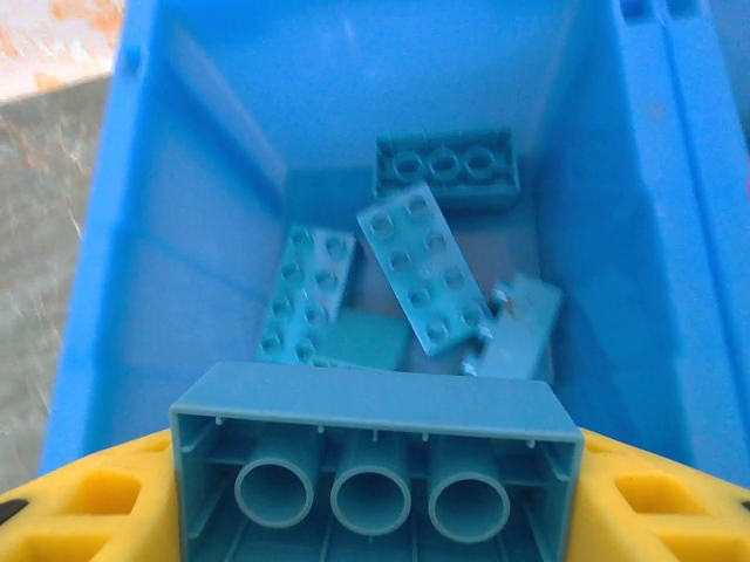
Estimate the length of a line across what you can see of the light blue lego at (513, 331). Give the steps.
Real size ≈ 2.2 cm
Edge pixels: (489, 322), (546, 344)
Size in pixels = √((546 - 489)² + (344 - 322)²) = 61 px
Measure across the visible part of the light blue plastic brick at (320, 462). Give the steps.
Real size ≈ 6.3 cm
Edge pixels: (176, 462), (579, 462)
Size in pixels = 579 - 176 = 403 px
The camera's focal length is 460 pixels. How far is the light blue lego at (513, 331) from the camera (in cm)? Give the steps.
Depth = focal length · real size / size in pixels = 460 · 2.2 / 61 = 16.6 cm
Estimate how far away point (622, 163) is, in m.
0.114
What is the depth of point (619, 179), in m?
0.116
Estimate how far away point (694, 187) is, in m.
0.101
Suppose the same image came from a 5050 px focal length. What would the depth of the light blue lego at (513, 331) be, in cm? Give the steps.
Depth = focal length · real size / size in pixels = 5050 · 2.2 / 61 = 182.1 cm
